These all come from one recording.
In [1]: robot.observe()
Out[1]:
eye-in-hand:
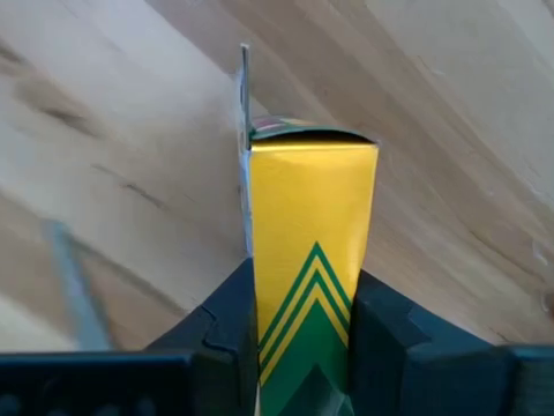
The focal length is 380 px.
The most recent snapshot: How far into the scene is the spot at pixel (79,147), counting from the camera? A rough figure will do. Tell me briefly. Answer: Roughly 15cm.
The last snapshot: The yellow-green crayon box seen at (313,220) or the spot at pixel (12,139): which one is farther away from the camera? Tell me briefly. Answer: I'd go with the spot at pixel (12,139).
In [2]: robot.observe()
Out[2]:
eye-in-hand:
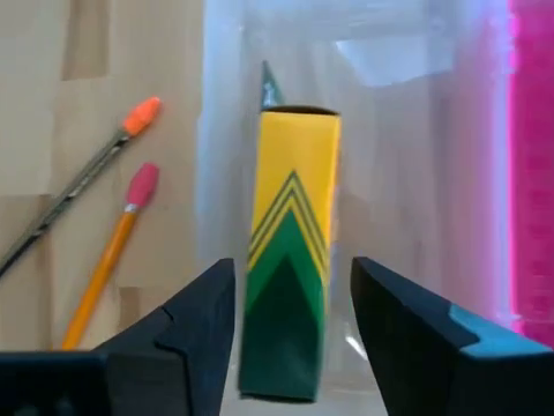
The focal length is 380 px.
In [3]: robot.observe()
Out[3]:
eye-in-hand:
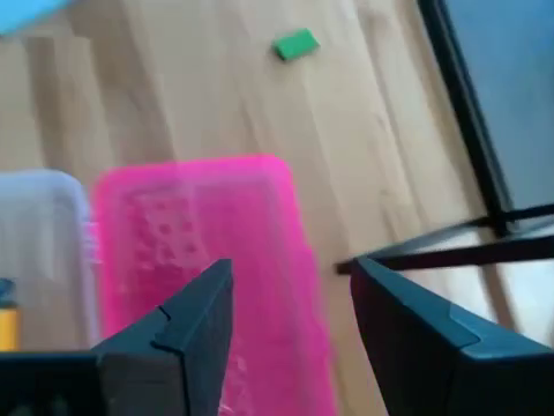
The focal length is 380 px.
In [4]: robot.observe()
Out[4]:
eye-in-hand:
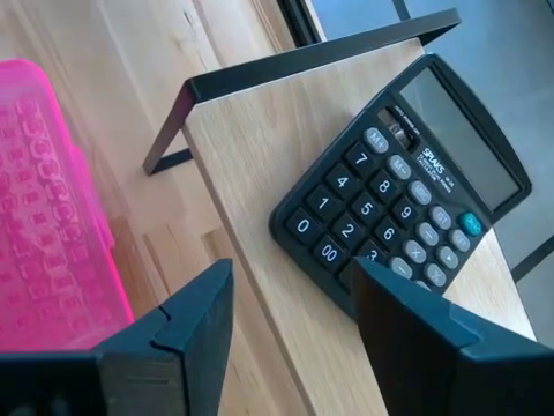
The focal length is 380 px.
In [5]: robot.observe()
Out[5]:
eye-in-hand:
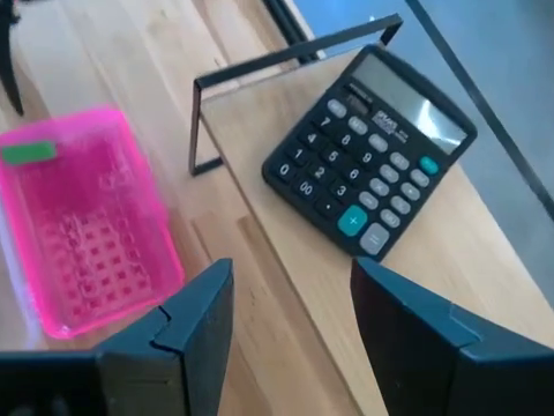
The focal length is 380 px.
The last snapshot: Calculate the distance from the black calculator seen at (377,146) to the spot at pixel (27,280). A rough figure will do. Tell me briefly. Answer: Close to 33cm.
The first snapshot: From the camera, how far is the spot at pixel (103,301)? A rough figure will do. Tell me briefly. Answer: Depth: 16cm.
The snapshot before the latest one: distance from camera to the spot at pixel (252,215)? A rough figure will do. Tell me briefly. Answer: Depth: 21cm.
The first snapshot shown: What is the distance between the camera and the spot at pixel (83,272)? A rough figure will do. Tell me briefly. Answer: About 16cm from the camera.
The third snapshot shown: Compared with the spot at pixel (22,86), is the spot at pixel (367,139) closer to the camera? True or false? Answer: False.
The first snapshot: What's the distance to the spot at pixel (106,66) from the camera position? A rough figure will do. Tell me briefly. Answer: That's 14cm.
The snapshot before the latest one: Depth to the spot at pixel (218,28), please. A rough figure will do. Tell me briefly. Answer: It's 38cm away.
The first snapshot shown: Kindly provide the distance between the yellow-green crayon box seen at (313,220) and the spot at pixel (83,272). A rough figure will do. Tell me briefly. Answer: Around 13cm.
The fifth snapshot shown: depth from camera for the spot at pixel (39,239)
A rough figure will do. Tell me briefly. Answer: Maybe 37cm.
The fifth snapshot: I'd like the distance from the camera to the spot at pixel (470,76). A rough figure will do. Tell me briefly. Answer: About 183cm from the camera.
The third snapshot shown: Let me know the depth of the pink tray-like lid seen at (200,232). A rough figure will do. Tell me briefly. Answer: It's 28cm away.
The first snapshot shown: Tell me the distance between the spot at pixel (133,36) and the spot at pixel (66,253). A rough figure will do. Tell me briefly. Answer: Straight line: 9cm.
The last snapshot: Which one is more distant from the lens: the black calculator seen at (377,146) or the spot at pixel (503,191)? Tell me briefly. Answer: The spot at pixel (503,191) is the farther one.
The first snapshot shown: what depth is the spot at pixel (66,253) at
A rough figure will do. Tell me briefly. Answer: 16cm.
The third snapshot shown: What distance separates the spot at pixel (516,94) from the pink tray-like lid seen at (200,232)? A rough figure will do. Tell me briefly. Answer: I get 45cm.
